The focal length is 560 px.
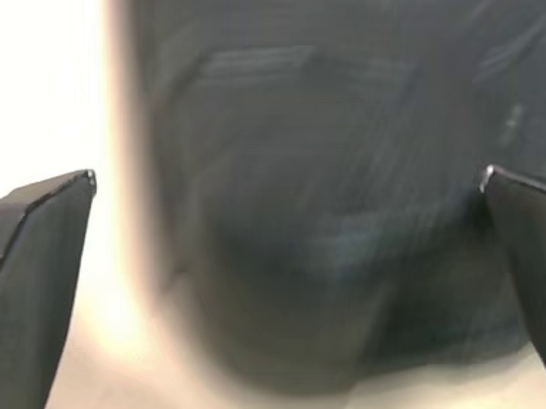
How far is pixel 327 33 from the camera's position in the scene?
5.00 inches

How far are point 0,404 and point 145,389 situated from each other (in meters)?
0.06

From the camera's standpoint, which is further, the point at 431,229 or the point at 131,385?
the point at 131,385

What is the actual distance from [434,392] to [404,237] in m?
0.05

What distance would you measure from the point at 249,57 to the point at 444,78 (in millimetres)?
42

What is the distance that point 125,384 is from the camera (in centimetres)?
12.4

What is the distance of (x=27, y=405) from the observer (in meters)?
0.07

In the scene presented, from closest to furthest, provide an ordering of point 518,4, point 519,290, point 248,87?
point 519,290 < point 248,87 < point 518,4

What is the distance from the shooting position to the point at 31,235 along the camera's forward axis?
7.4cm

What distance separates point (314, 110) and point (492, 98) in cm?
3.8

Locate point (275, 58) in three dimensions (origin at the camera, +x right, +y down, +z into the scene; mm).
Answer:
(0, -32, 120)

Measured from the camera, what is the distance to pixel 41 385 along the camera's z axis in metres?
0.08

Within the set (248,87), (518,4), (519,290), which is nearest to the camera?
(519,290)

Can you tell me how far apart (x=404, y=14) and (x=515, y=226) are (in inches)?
2.56

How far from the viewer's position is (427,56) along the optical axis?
12.5 centimetres

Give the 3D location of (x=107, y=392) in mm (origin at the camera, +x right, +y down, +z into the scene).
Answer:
(-36, 41, 123)

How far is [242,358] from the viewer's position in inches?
4.30

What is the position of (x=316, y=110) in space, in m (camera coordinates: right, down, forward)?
(0.008, -0.019, 0.110)

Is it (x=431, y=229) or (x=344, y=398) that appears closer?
(x=431, y=229)

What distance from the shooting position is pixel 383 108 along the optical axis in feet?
0.37

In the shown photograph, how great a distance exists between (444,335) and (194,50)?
0.08m

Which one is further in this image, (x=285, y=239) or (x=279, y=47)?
(x=279, y=47)

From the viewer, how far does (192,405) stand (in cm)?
12.4
